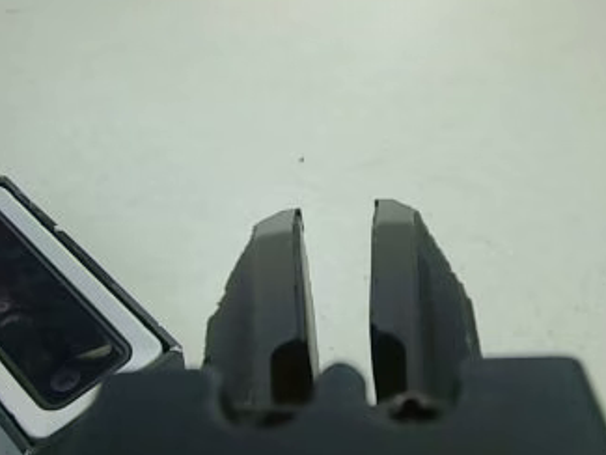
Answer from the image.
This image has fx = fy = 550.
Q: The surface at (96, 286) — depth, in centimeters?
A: Approximately 18.5 centimeters.
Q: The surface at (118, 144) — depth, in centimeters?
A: Approximately 26.7 centimeters.
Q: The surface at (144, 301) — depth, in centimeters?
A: Approximately 20.7 centimeters.
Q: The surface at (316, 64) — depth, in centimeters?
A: Approximately 33.4 centimeters.
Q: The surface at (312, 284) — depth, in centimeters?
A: Approximately 21.9 centimeters.
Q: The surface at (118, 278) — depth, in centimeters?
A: Approximately 21.3 centimeters.
